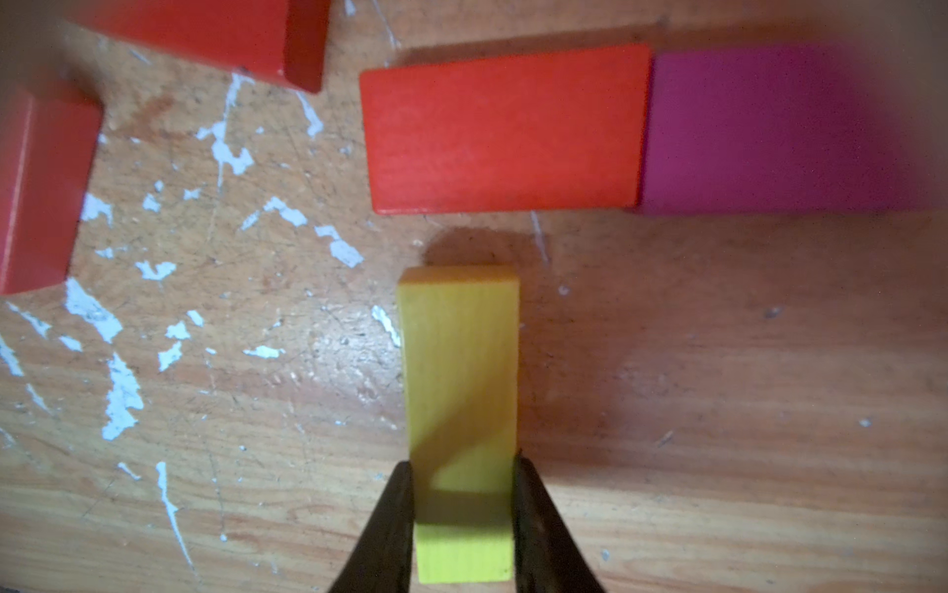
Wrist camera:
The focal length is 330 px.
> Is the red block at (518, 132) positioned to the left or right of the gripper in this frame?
right
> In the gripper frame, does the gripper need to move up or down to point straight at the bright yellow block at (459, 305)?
up
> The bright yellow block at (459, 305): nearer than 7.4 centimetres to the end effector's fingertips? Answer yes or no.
yes
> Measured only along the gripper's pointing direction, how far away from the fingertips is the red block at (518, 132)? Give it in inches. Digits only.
0.5
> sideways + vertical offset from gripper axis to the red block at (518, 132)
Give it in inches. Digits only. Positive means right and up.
(0.4, 3.3)
